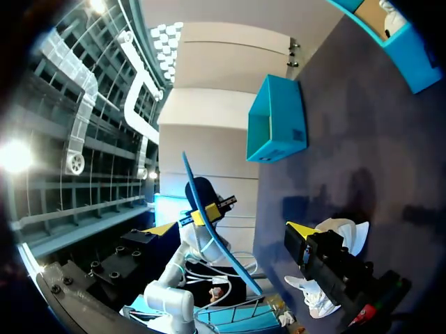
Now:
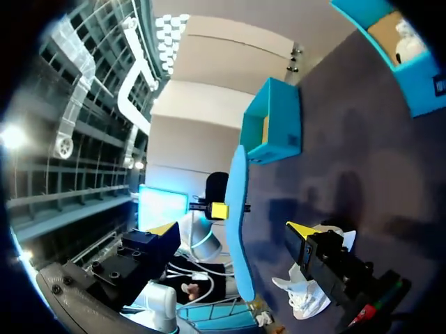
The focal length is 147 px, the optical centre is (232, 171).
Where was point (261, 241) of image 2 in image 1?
[275, 240]
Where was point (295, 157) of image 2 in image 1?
[302, 152]
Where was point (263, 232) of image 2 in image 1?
[277, 231]
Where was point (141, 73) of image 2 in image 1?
[144, 84]
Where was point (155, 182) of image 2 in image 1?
[170, 190]
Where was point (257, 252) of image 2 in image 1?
[272, 253]
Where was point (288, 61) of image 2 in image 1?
[287, 57]
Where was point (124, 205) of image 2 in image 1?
[141, 216]
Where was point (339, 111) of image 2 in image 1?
[340, 100]
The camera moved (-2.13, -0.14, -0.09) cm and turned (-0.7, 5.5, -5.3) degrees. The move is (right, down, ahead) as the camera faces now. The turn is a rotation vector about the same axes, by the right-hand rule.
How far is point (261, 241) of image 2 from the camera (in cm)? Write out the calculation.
Match in image 1: (275, 240)
Lens distortion: too large to triangulate
Depth ≈ 64.2 cm
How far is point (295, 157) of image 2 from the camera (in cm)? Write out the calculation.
Match in image 1: (302, 152)
Lens distortion: too large to triangulate
Depth ≈ 51.5 cm
